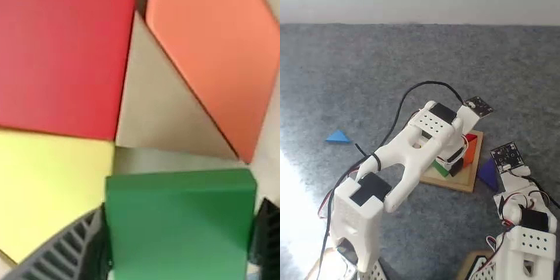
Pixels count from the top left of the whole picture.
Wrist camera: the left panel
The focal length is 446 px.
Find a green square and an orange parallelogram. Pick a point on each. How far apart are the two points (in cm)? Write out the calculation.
Green square: pixel (180, 233), depth ≈ 11.1 cm
Orange parallelogram: pixel (212, 25), depth ≈ 10.4 cm
Gap across the image ≈ 5.0 cm
Depth gap = 11.1 − 10.4 = 0.7 cm
Distance = √(gap across the image² + depth gap²) = √(5.0² + 0.7²) = 5.0 cm
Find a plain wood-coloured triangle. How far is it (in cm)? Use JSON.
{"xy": [163, 94], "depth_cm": 11.1}
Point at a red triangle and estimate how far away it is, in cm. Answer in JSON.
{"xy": [31, 36], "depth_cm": 10.3}
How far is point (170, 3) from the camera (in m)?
0.10
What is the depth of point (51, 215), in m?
0.13
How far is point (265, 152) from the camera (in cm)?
12.7
